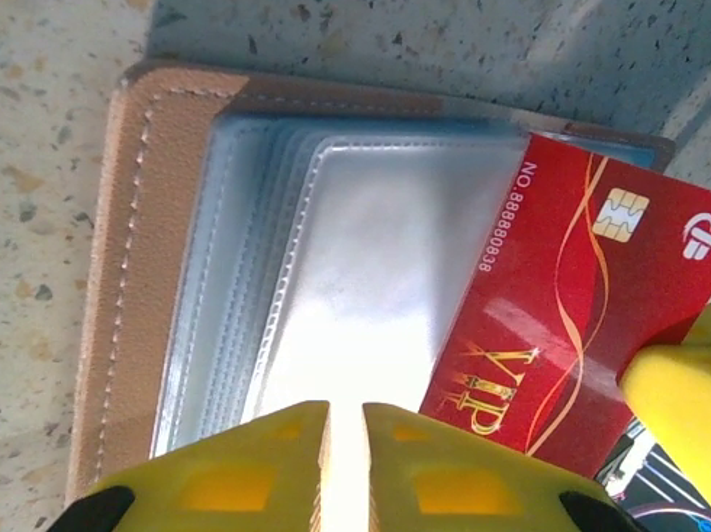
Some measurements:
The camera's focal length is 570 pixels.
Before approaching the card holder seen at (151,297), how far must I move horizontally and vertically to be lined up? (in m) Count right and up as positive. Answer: (-0.027, +0.028)
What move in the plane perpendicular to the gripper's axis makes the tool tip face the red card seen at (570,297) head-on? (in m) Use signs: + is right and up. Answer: (+0.049, +0.003)
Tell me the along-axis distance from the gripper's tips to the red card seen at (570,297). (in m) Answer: 0.036
